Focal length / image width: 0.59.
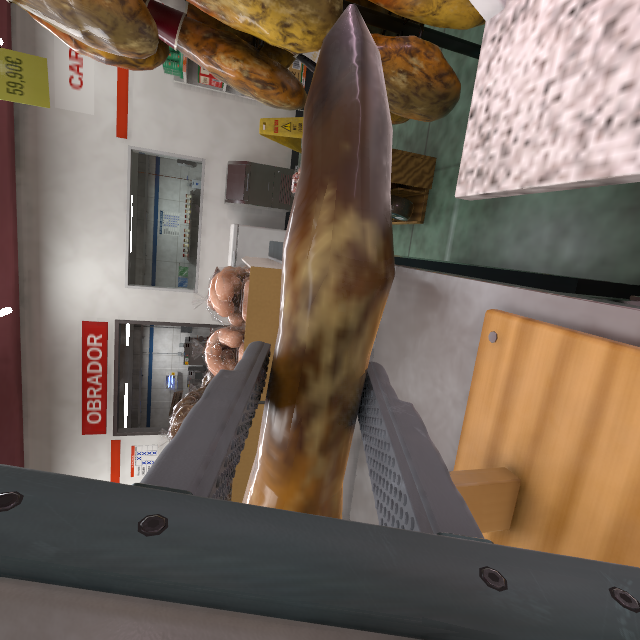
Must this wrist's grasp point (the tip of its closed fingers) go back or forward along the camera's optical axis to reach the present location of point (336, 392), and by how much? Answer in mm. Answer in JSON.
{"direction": "back", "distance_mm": 47}

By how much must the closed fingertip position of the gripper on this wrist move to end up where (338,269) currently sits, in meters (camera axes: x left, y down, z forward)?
(-0.010, -0.047, -0.062)

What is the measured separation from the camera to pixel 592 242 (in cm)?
127.5

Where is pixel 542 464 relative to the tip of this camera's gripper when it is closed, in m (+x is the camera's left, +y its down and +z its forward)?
(-0.220, 0.112, 0.170)

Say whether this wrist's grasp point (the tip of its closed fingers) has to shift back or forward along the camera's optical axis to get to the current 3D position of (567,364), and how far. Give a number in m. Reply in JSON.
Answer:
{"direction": "forward", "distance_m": 0.151}

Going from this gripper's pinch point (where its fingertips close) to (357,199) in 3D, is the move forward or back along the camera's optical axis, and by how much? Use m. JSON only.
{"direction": "back", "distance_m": 0.057}

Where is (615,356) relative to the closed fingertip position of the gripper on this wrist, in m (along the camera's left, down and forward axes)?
(-0.245, 0.002, 0.111)

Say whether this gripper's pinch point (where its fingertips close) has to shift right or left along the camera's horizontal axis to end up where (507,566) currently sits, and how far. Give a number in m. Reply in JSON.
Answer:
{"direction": "right", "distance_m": 0.037}

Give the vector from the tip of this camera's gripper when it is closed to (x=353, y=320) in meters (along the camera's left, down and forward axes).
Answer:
(-0.016, -0.028, -0.057)

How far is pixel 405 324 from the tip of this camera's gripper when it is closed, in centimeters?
49.4

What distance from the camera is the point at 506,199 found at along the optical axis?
164.6 centimetres

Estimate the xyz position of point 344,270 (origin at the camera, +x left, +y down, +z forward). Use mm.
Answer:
(-9, -18, 144)

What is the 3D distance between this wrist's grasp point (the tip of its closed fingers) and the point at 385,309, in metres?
0.561

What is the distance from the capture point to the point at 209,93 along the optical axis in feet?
15.983

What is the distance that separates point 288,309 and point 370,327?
0.034m

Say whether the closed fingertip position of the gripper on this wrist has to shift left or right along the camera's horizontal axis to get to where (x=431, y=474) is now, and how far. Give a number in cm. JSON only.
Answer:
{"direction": "right", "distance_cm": 3.6}

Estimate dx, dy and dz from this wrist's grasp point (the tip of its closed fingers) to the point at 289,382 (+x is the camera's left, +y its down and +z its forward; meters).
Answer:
(0.009, -0.002, -0.043)

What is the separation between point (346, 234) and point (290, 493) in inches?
4.52

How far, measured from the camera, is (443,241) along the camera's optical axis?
2.056 metres

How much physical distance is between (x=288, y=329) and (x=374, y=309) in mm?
37
